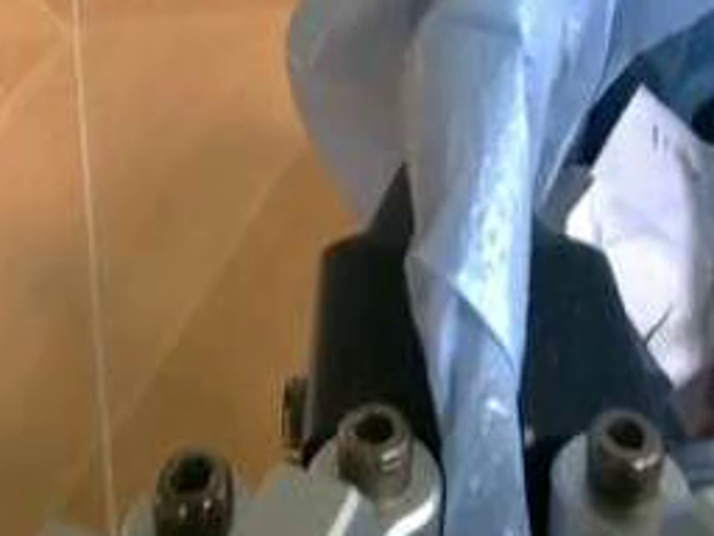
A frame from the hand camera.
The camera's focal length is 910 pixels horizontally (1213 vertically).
Compute the depth of point x=87, y=82 in camera coordinates. In centimetres, please. Roughly is fine. Approximately 51 centimeters.
How distant is point x=472, y=79 from point x=87, y=82 (centimetres)? Roughly is fine. Approximately 43 centimeters.
Which one is less deep in the scene, point x=603, y=350 or point x=283, y=235? Point x=603, y=350.
Please tell me the depth of point x=285, y=294 as seen from the camera. In centimetres, please. Roughly is fine. Approximately 49 centimeters.
